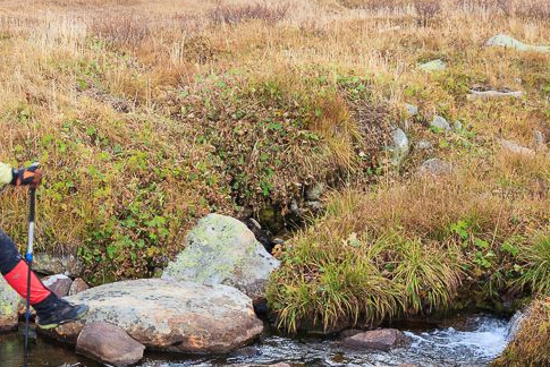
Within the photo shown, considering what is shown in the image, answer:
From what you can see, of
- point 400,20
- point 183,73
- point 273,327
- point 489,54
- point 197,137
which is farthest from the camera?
point 400,20

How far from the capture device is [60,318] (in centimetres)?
808

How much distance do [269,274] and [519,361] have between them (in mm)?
3255

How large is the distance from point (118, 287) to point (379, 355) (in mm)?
3064

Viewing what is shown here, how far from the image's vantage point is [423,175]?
12.2 m

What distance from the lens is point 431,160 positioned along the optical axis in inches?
509

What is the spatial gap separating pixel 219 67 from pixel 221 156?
356 centimetres

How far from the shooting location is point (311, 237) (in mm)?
10033

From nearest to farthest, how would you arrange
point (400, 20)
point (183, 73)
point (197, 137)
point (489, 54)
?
point (197, 137)
point (183, 73)
point (489, 54)
point (400, 20)

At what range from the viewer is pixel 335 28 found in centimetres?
1949

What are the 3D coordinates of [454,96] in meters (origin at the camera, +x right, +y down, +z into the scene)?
(3.51, -1.72, 16.06)

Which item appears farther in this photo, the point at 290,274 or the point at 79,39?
the point at 79,39

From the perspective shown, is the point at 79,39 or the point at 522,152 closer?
the point at 522,152

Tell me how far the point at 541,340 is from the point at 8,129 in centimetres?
770

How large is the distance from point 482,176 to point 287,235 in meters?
3.11

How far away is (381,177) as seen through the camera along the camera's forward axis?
1219cm

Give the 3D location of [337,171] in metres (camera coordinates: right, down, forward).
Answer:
(0.93, -0.18, 12.11)

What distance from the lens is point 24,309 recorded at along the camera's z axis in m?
8.80

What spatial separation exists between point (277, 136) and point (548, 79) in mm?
8109

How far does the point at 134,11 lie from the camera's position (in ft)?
80.0

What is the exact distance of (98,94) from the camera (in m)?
13.2

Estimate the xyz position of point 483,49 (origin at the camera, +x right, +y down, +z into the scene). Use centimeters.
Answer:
(482, -314, 1904)

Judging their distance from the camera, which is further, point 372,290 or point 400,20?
point 400,20
